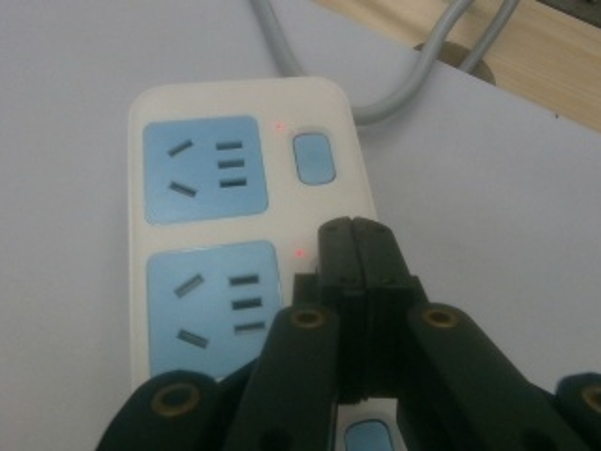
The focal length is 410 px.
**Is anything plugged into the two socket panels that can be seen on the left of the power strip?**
No, they're empty.

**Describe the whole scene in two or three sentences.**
A white power strip with light blue socket panels and blue switches lies on a pale surface, with small red lights glowing on it. A grey cable runs from its top end toward a hole in a wooden surface. A black robot gripper reaches in from the bottom of the view, covering part of the strip.

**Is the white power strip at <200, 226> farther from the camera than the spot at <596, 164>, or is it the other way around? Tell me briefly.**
the spot at <596, 164>

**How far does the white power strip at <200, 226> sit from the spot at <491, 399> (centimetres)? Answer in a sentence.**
I'd say 8.5 centimetres.

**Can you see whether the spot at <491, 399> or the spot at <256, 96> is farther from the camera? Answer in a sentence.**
The spot at <256, 96> lies farther out.

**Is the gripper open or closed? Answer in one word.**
Closed

